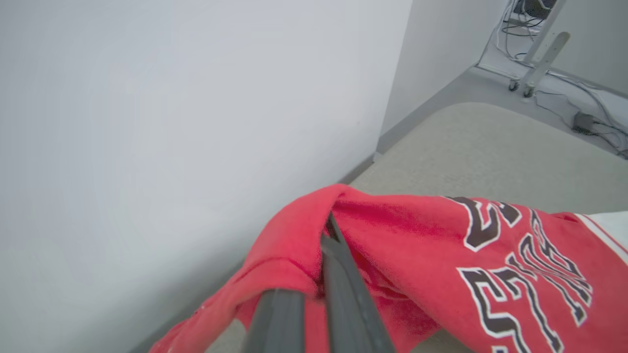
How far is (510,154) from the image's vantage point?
1.143ft

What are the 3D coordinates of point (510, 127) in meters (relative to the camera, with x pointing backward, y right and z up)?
(-0.396, 0.335, 0.070)

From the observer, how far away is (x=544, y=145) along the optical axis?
1.186ft

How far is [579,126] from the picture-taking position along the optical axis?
3.288ft

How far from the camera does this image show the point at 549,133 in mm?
386

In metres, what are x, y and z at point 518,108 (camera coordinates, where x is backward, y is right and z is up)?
(-1.098, 0.965, 0.283)

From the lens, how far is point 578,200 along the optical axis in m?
0.286

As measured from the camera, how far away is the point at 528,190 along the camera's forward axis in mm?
300

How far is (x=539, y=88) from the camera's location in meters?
1.171

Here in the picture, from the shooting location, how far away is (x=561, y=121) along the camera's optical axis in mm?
1035

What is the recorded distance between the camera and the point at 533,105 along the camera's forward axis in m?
1.111
